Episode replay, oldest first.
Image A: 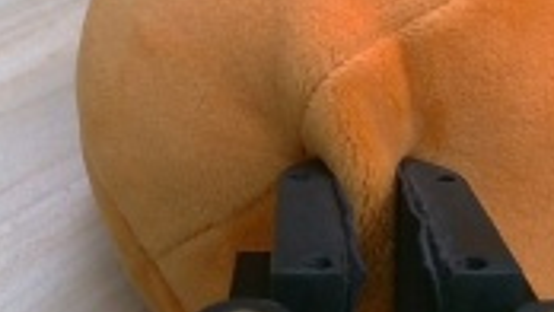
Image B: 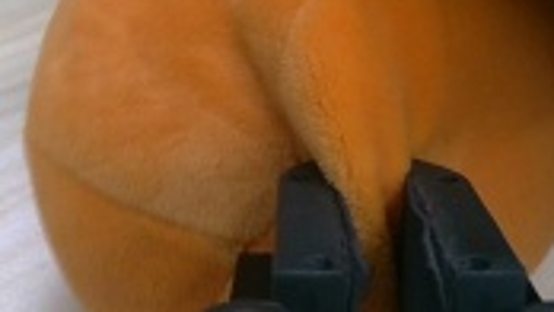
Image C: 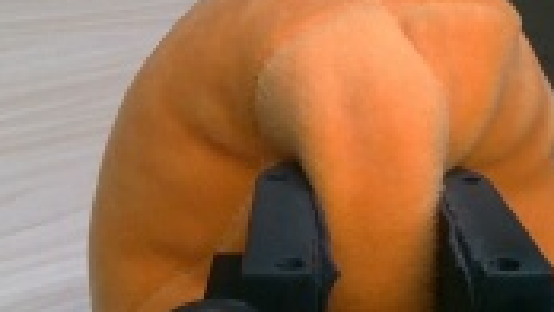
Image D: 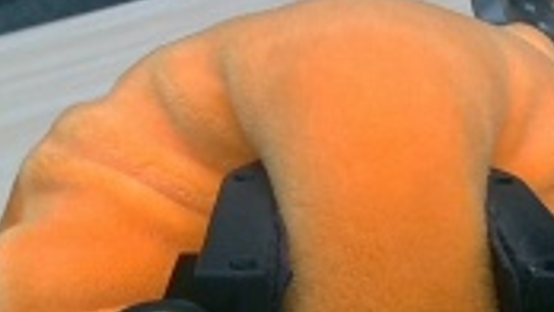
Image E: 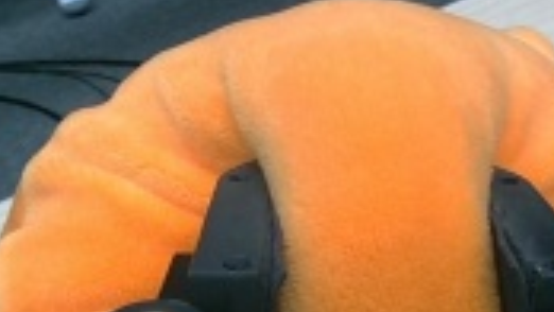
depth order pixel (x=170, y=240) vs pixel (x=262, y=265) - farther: pixel (x=170, y=240)
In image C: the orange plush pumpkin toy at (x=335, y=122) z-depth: 9.5 cm
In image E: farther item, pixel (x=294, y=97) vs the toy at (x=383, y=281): pixel (x=294, y=97)
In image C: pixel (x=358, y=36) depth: 9.9 cm
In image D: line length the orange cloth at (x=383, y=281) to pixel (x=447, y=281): 0.8 cm
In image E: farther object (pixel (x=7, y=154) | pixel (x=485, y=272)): pixel (x=7, y=154)
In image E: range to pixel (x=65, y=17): 167.9 cm
